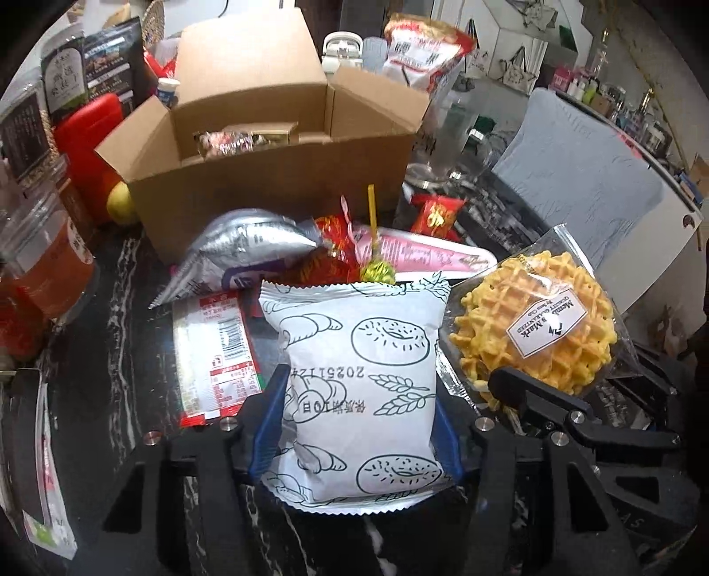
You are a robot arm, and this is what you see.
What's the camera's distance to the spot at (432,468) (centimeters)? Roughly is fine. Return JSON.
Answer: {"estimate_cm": 8}
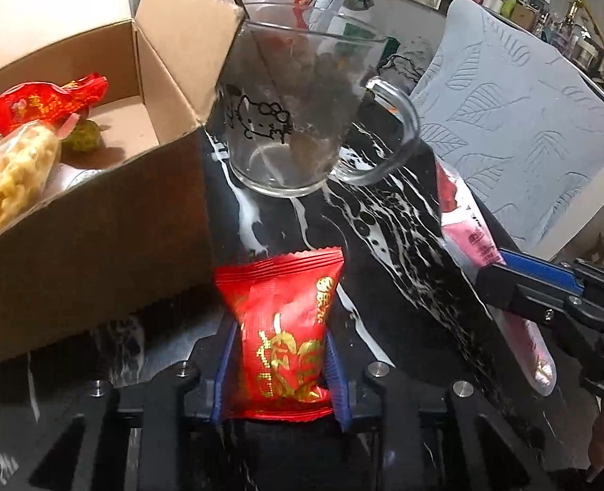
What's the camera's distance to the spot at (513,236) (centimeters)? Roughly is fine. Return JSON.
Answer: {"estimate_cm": 43}
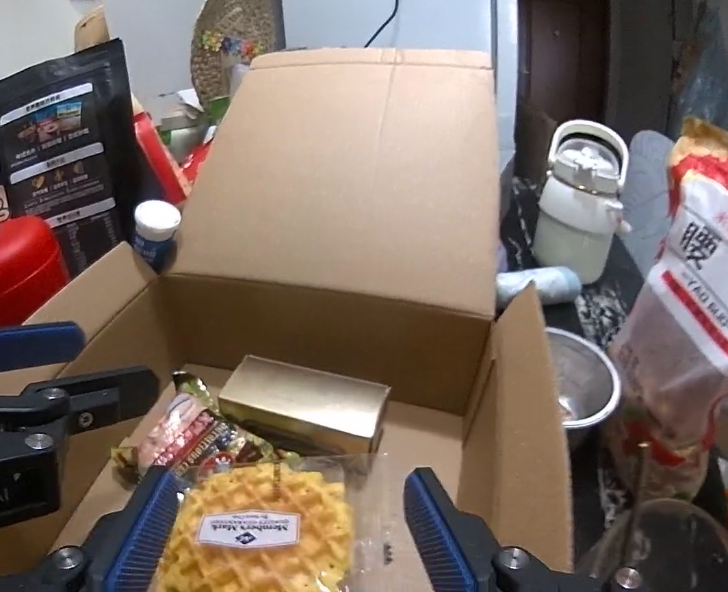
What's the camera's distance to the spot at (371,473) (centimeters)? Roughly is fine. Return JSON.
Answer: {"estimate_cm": 25}
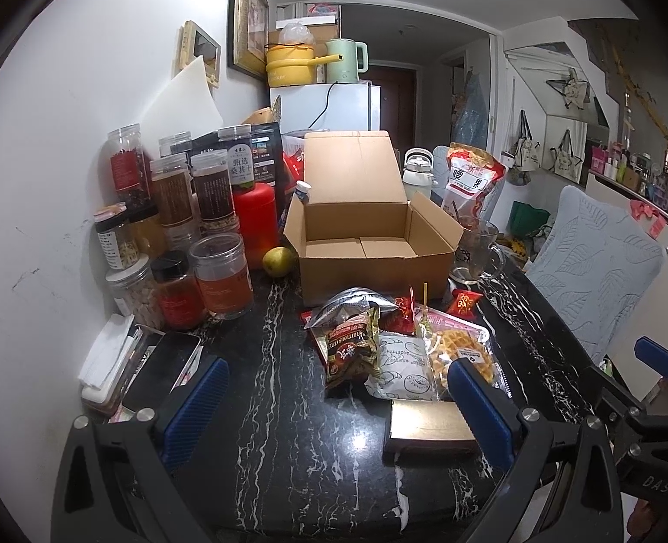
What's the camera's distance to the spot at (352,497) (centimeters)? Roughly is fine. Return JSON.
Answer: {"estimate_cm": 17}
